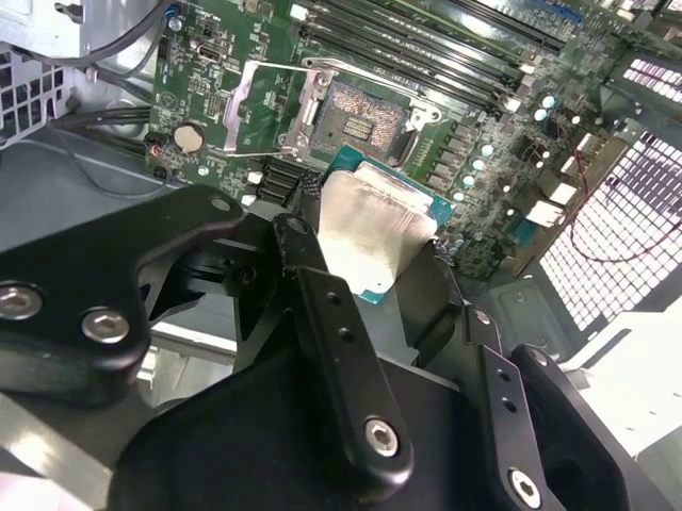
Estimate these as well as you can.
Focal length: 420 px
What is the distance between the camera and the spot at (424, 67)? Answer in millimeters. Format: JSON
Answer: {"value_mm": 277}
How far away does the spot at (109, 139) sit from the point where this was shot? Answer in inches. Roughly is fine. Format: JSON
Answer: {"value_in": 13}
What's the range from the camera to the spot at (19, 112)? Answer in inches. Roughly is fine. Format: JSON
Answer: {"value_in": 10}
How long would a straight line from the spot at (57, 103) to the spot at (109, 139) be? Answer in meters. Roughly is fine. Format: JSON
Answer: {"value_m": 0.04}
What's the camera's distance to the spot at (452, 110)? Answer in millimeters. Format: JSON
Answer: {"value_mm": 294}
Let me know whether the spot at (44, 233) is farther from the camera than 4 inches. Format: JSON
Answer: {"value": true}
